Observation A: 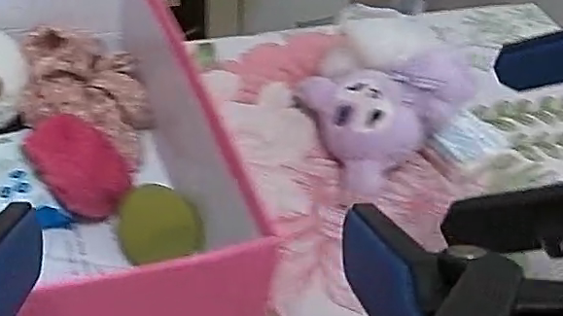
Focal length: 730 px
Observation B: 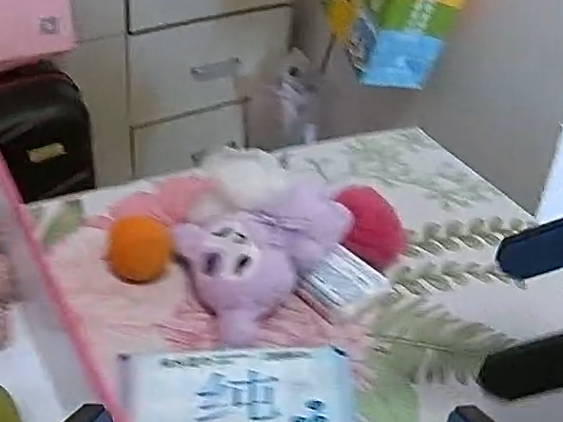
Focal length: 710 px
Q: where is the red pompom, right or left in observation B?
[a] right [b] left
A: [a]
